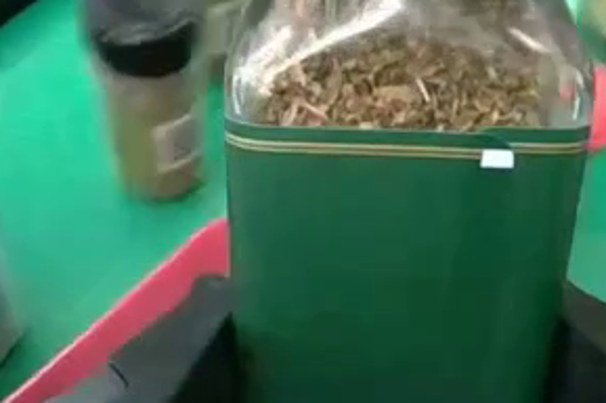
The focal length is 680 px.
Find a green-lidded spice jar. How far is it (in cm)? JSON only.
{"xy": [407, 101], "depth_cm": 7.4}
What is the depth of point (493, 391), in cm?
8.4
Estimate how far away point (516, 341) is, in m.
0.08
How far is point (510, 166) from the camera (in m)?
0.07
